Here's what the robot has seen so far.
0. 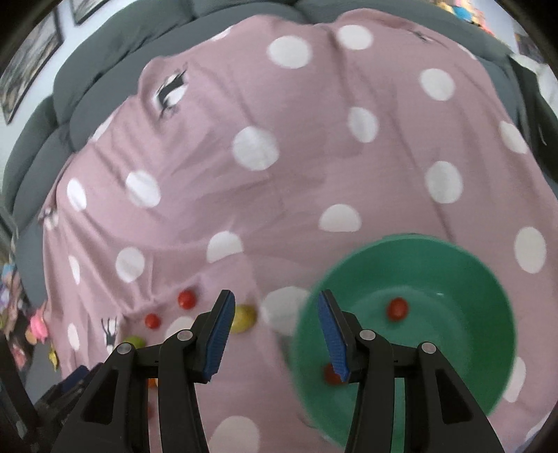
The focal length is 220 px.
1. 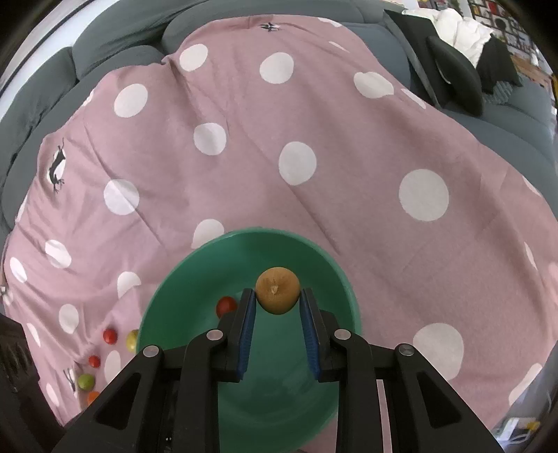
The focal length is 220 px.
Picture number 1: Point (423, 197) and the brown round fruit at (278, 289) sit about 23.2 centimetres from each other.
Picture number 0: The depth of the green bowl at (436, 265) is 18.9 centimetres.
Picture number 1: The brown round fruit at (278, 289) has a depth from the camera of 11.3 centimetres.
